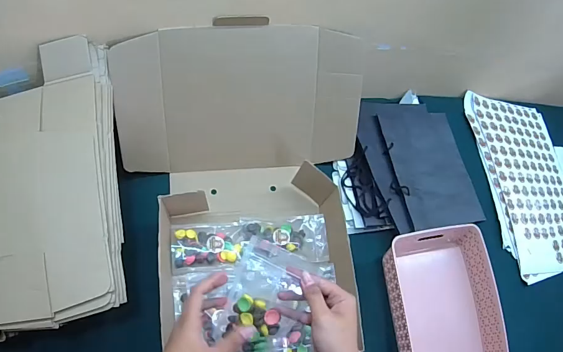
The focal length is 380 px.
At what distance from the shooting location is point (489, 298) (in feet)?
2.272

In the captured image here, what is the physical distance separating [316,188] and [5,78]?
680 millimetres

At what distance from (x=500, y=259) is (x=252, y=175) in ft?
1.960

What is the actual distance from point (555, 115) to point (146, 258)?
4.493 feet

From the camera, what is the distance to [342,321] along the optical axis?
0.404 meters

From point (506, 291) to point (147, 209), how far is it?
30.50 inches

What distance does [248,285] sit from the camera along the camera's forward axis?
0.673 m

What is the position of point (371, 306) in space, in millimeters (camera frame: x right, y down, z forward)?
(181, 253, 704)

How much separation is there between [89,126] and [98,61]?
13.9 cm

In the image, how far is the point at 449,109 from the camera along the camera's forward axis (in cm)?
94.8

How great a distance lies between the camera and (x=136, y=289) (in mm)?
642

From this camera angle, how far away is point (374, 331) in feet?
2.233

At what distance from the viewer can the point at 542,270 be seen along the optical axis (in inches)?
30.48

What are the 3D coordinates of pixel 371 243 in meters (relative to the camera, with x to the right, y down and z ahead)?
(0.185, 0.136, 0.761)

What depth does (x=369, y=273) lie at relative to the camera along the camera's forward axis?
74.1 cm

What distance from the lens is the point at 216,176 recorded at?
793mm

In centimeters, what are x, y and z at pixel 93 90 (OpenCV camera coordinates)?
(-31.6, -15.0, 58.5)
